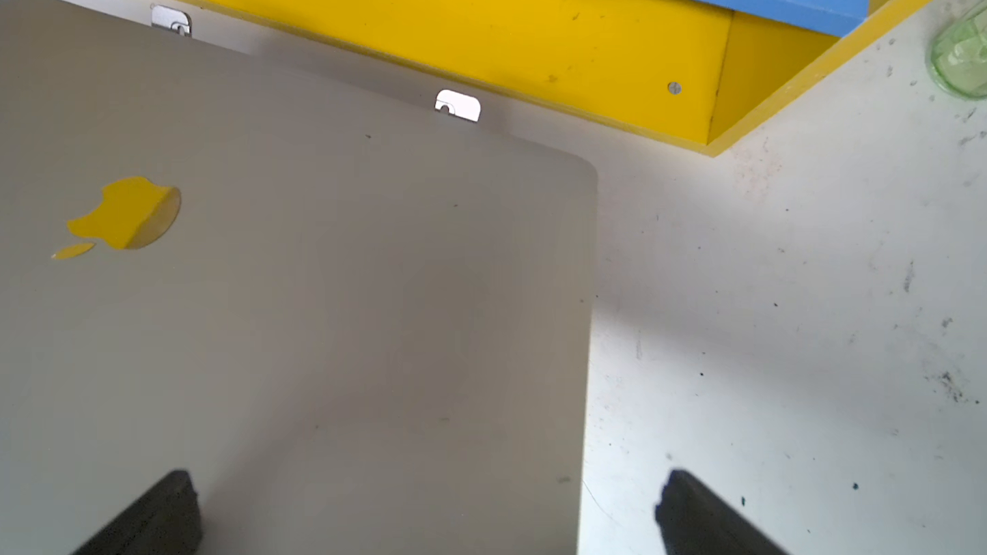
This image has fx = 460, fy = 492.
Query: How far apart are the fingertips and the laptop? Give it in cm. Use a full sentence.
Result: The separation between the fingertips and the laptop measures 5.2 centimetres.
